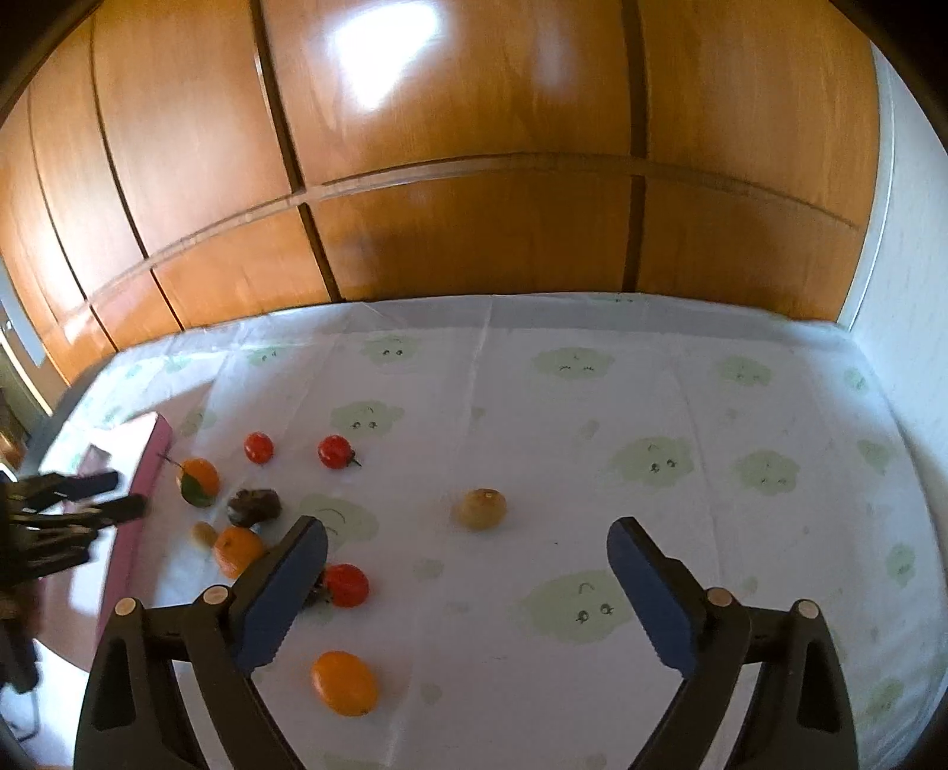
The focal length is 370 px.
Prompt: In a left-right flipped copy of this picture, which side would the small red fruit at (337, 453) be on relative to the yellow fruit at (481, 509), right or left?
Response: right

Prompt: In a frame centered on the small red fruit at (337, 453) with image x pointing right, is the x coordinate of the yellow fruit at (481, 509) positive or negative?
Response: positive

Prompt: To bring the camera into contact with one of the orange at (343, 680) or the yellow fruit at (481, 509), which needs more travel?
Response: the yellow fruit

